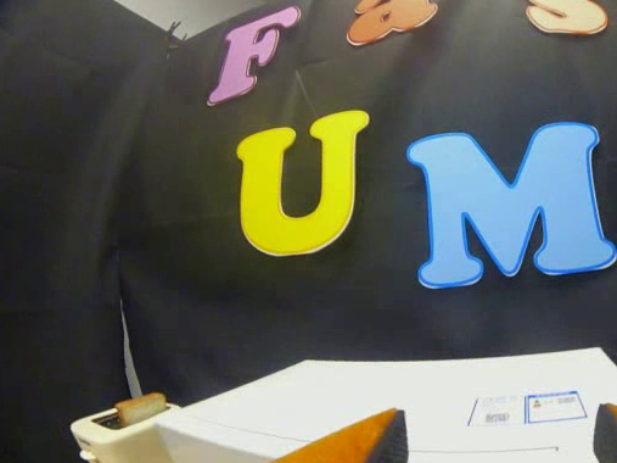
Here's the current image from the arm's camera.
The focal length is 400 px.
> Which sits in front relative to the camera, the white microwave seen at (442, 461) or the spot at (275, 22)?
The white microwave seen at (442, 461) is closer to the camera.
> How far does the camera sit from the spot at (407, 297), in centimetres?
Close to 65.9 centimetres.
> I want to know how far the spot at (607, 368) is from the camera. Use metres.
I'd say 0.262 metres.
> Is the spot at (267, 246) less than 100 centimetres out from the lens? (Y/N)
Y
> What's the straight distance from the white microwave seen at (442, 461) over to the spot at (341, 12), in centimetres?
About 106.7 centimetres, straight-line.
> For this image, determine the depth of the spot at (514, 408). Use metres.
The depth is 0.234 metres.
